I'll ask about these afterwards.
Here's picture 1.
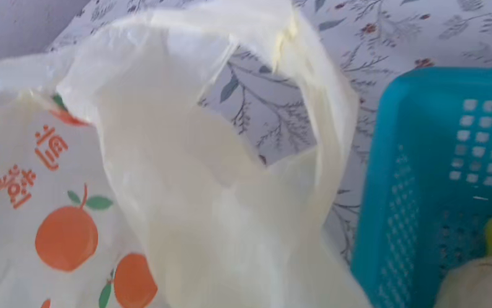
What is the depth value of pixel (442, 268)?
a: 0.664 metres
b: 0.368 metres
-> b
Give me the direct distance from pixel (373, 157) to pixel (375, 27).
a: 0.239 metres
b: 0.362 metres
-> a
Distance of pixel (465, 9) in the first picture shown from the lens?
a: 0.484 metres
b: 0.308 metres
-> a
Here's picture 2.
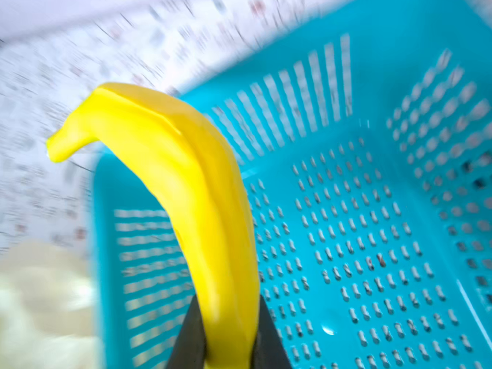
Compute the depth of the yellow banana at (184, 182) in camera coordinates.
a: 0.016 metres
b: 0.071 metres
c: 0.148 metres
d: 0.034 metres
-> b
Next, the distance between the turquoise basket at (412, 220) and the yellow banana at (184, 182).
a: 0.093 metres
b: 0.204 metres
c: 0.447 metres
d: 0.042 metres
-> b
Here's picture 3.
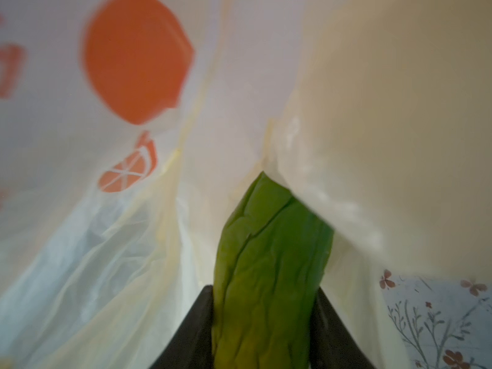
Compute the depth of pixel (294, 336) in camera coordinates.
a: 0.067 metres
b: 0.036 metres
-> a
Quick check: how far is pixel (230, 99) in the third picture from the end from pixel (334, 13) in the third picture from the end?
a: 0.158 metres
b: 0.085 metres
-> a
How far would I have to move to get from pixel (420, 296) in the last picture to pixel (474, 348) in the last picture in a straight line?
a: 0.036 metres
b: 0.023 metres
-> a
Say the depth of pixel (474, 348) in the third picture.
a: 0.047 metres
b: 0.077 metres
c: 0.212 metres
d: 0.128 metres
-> d
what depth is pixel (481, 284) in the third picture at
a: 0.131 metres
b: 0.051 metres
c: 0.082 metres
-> a
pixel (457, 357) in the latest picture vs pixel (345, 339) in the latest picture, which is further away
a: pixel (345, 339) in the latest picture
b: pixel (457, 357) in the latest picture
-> b
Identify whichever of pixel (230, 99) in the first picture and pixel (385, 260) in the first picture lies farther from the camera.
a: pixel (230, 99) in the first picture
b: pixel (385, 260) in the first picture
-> a
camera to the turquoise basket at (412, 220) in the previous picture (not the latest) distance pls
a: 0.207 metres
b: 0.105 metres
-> a
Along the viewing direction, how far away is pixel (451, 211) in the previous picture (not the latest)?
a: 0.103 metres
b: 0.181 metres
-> b
